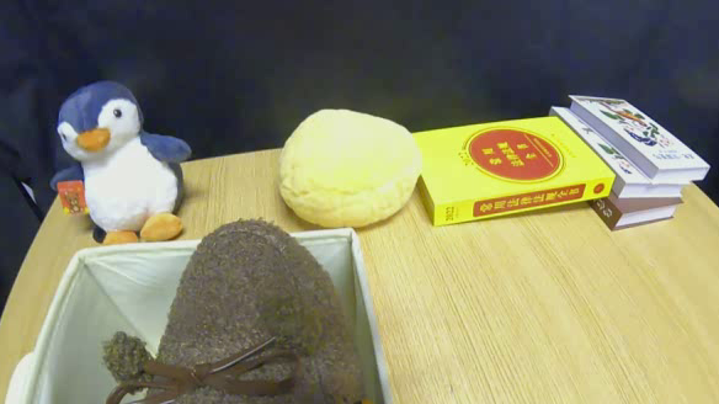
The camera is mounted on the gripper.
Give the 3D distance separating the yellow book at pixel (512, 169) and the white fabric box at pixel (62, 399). 54.6 cm
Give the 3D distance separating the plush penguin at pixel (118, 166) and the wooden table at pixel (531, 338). 49.8 cm
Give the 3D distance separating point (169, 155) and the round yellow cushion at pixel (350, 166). 21.5 cm
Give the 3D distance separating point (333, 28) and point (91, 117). 40.7 cm
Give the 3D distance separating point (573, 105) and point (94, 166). 76.4 cm
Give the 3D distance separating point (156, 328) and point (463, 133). 50.3 cm
